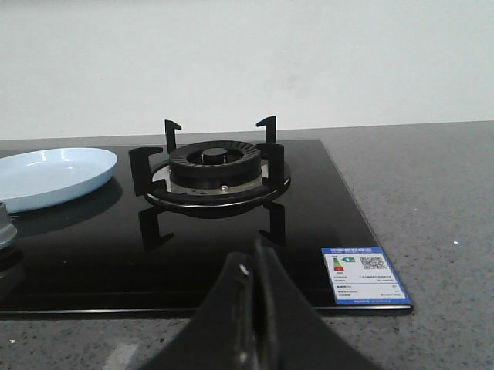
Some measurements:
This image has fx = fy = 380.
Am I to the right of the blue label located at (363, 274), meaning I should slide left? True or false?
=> false
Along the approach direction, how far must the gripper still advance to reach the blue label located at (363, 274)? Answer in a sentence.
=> In the gripper's forward direction, the gap from the tips to the blue label located at (363, 274) measures 12.7 centimetres.
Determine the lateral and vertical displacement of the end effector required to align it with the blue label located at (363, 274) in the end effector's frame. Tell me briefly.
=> Move 7.9 centimetres right and 8.6 centimetres down.
